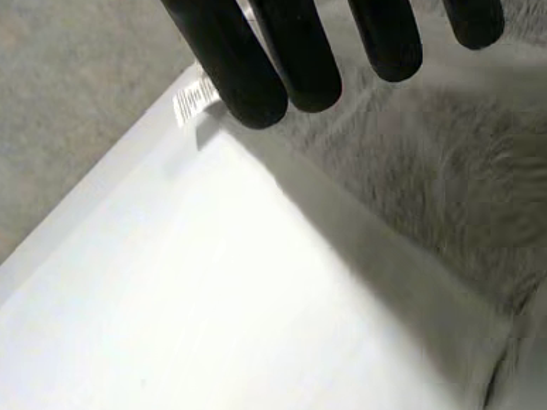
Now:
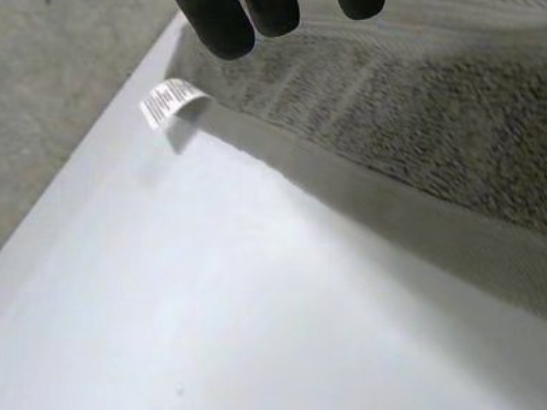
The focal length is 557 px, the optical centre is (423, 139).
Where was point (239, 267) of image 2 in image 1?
[221, 265]
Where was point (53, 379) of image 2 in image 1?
[49, 346]
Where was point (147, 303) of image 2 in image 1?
[140, 287]
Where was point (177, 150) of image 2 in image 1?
[200, 146]
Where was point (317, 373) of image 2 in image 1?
[259, 380]
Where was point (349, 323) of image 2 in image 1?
[299, 334]
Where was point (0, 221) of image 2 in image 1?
[48, 191]
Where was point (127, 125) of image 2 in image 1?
[165, 117]
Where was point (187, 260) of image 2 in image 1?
[181, 251]
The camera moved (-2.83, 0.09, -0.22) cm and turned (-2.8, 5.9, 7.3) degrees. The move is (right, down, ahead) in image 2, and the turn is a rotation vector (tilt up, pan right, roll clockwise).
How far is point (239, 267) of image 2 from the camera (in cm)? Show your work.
In image 1: (221, 265)
Lens distortion: small
With the camera's turn undone = (221, 265) rotated by (2.8, -5.9, -7.3) degrees = (173, 270)
Disparity in x = 173 - 239 = -66 px
Pixels from centre = 173 - 423 = -250 px
Depth = (focal length × move right - pixels from centre × move ahead) / disparity = (557 × (-2.83) - (-250) × (-0.22)) / (-66) = (-1576.31 - 55) / (-66) = -1631.31 / (-66) = 24.7 cm
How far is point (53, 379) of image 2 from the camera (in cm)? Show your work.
In image 1: (49, 346)
Lens distortion: too large to triangulate
Depth ≈ 30.7 cm
